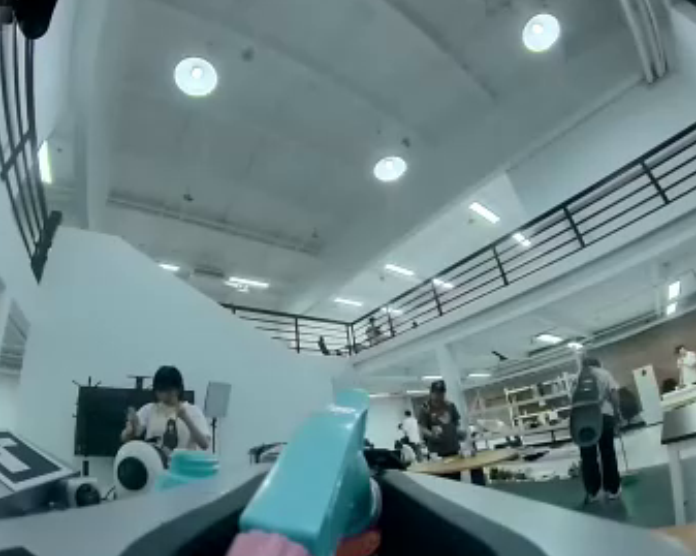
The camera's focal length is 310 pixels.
Prompt: What is the depth separation between the point at (x=87, y=404) and the point at (x=401, y=389), the farther of the two?
[1] 3.28 metres [2] 5.63 metres [3] 9.67 metres
Response: 1

Prompt: How far away does the point at (x=538, y=416) sit from the point where this was shot?
[1] 3.44 metres [2] 6.86 metres [3] 27.39 metres [4] 13.71 metres
Response: 1

Prompt: Tell me the distance between the camera and the point at (x=521, y=377).
[1] 3.85 metres [2] 1.77 metres [3] 0.81 metres
Response: 1

Prompt: Which is at less depth: the point at (x=544, y=244) or the point at (x=73, y=441)?
[1] the point at (x=73, y=441) [2] the point at (x=544, y=244)
Response: 1

Prompt: i need the depth for the point at (x=540, y=180)
[1] 3.91 metres [2] 0.89 metres [3] 1.87 metres [4] 8.17 metres
Response: 1

Prompt: how far is the point at (x=73, y=441) from the point at (x=538, y=416) in real life
[1] 2.90 metres [2] 16.07 metres [3] 9.08 metres [4] 5.13 metres
Response: 4

